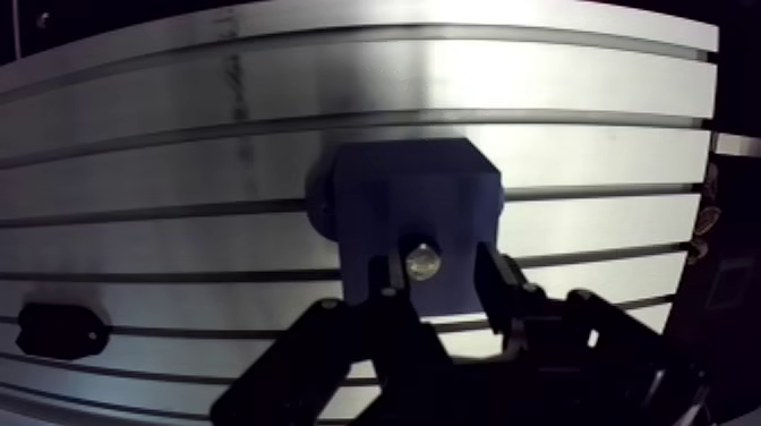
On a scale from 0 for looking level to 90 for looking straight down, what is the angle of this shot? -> 67 degrees
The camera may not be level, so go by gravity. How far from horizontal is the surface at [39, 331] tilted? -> 48 degrees
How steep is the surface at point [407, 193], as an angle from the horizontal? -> 7 degrees
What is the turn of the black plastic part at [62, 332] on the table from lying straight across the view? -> 3 degrees
